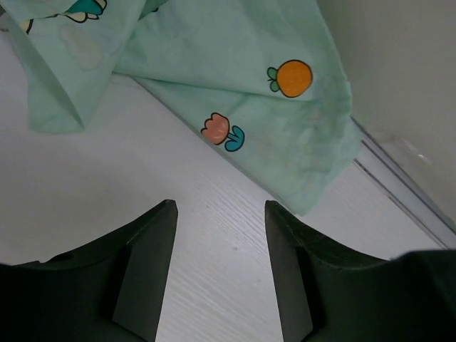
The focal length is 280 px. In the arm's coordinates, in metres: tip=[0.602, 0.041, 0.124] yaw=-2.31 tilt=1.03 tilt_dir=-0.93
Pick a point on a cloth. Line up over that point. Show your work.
Cloth: at (249, 70)
Where the gripper would land: (189, 205)
Gap right in the picture: about 0.042 m
Gap up in the picture: about 0.110 m
Picture right, in the arm's axes = (cos(yaw), sin(yaw)) = (cos(-2.31), sin(-2.31)) = (-0.674, -0.739)
Picture up, in the arm's axes = (-sin(yaw), cos(yaw)) = (0.739, -0.674)
Move = gap right * picture right + gap up * picture up = 0.042 * (-0.674, -0.739) + 0.110 * (0.739, -0.674) = (0.053, -0.105) m
Goal = tip + move = (0.602, 0.041) + (0.053, -0.105) = (0.655, -0.064) m
Distance to move = sqrt(0.053^2 + (-0.105)^2) = 0.118 m
Lined up before moving (within 0.02 m)? 0.118 >= 0.02, so no
